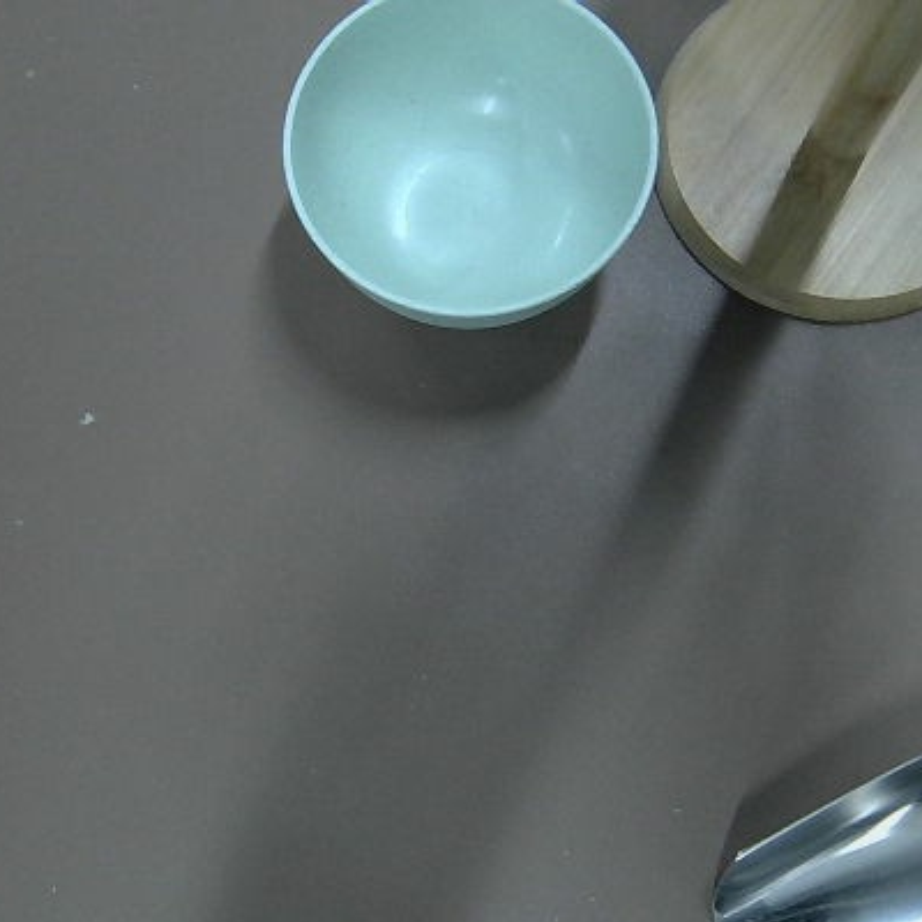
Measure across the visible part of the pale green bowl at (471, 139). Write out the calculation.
Physical size: about 13.3 cm
Opposite edges: (284, 163), (655, 163)
Size in the image = 655 - 284 = 371 px
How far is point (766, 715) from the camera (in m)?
0.40
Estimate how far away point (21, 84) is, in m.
0.46
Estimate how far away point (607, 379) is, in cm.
42.5
